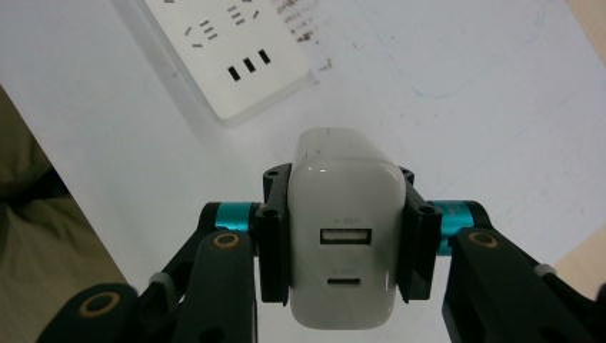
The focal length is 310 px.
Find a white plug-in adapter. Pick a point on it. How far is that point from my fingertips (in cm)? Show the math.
Where the fingertips would meet: at (327, 189), depth: about 11.2 cm
White plug-in adapter: at (346, 183), depth: about 7.7 cm
Ahead = object depth - fingertip depth = 7.7 - 11.2 = -3.5 cm
Right of the fingertips: about 0.2 cm
Down from the fingertips: about -0.3 cm
Straight-line distance = sqrt(ahead^2 + right^2 + down^2) = sqrt((-3.5)^2 + 0.2^2 + (-0.3)^2) = 3.5 cm
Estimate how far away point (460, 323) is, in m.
0.068
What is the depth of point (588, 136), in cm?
31.4
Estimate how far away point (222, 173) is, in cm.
26.7
